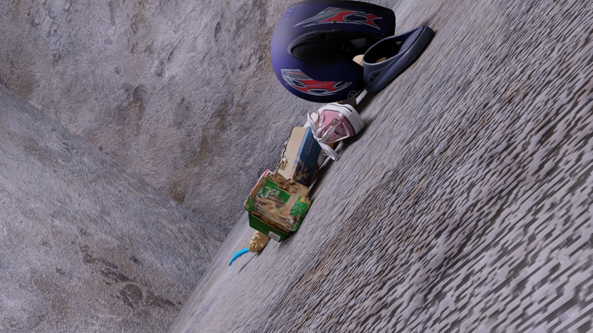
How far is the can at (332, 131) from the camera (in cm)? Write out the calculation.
Edges: (332, 109), (328, 155)
True span parallel to the image plane ~ 12.2 cm
Span in the image = sqrt((332 - 328)**2 + (155 - 109)**2) = 46 px
Focal length ~ 430 px
Depth = focal length * true span / span in the image = 430 * 12.2 / 46 = 114.0 cm
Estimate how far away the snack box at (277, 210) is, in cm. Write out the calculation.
Edges: (291, 179), (263, 233)
True span parallel to the image plane ~ 12.9 cm
Span in the image = sqrt((291 - 263)**2 + (233 - 179)**2) = 61 px
Depth = focal length * true span / span in the image = 430 * 12.9 / 61 = 90.9 cm
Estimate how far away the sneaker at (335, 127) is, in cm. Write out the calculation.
Edges: (309, 111), (338, 156)
True span parallel to the image plane ~ 12.2 cm
Span in the image = sqrt((338 - 309)**2 + (156 - 111)**2) = 54 px
Depth = focal length * true span / span in the image = 430 * 12.2 / 54 = 97.1 cm
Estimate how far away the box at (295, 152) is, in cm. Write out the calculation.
Edges: (309, 126), (290, 179)
True span parallel to the image plane ~ 13.3 cm
Span in the image = sqrt((309 - 290)**2 + (179 - 126)**2) = 56 px
Depth = focal length * true span / span in the image = 430 * 13.3 / 56 = 102.1 cm
